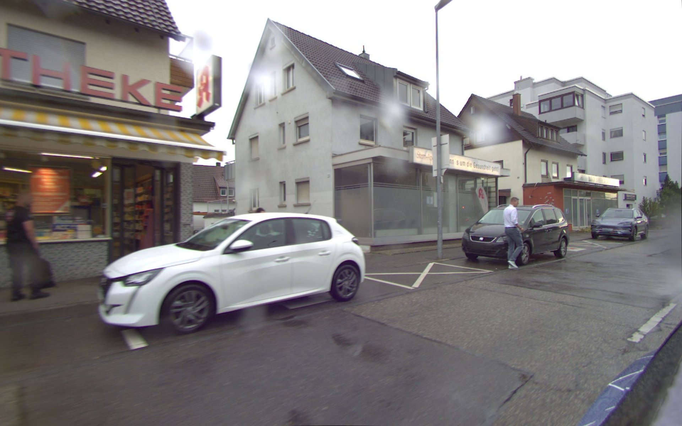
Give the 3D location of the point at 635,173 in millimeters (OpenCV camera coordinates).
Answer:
(34486, -3891, 40632)

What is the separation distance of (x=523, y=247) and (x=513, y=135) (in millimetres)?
19077

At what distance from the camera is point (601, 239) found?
17885 mm

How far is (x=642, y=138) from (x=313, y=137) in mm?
45823

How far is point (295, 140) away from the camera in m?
16.0

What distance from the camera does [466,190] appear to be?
61.0ft

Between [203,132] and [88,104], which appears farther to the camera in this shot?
[203,132]

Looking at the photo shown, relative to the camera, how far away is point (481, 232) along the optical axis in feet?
34.0

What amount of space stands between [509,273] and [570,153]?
26840mm

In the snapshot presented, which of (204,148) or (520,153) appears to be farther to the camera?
(520,153)

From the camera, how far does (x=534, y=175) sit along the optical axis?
25.8m

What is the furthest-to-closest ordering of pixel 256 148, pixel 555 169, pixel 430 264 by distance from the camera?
pixel 555 169 → pixel 256 148 → pixel 430 264

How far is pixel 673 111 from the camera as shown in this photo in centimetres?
6121

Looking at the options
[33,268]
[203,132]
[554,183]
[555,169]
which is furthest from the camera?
[555,169]

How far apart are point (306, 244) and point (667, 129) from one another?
271ft

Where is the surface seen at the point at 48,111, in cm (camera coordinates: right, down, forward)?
(-524, -171, 643)

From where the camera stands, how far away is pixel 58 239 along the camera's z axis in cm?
681

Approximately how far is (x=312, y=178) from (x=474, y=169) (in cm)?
711

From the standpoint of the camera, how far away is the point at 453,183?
15.8 metres

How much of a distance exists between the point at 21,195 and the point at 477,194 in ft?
53.8

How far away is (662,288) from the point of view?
696cm

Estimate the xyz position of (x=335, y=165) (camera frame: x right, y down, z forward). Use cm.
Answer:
(-2, -163, 1380)

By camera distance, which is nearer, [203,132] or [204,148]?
[204,148]
